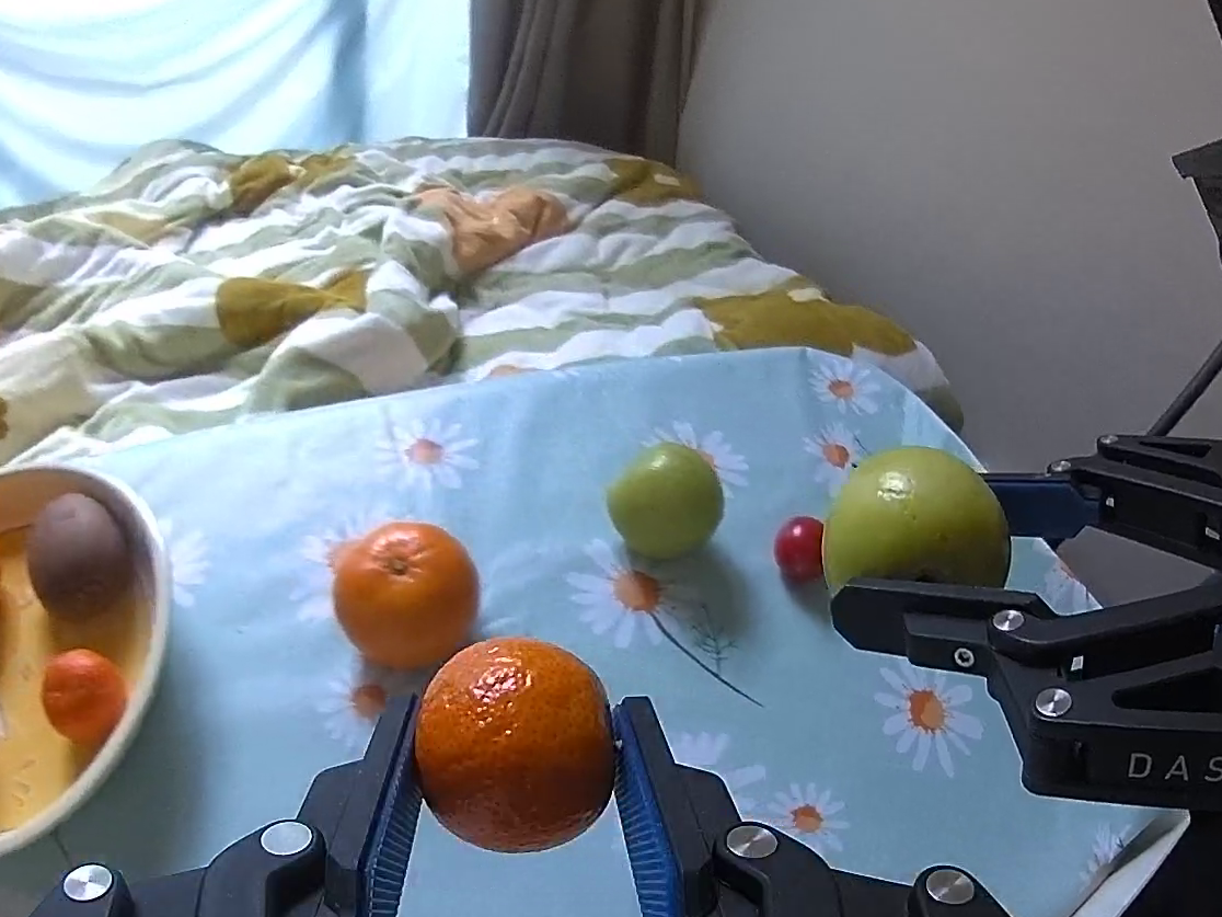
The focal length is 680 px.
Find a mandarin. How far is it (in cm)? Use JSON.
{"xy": [516, 763], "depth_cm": 9.7}
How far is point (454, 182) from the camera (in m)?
0.999
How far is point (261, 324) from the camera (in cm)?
67.4
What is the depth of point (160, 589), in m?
0.240
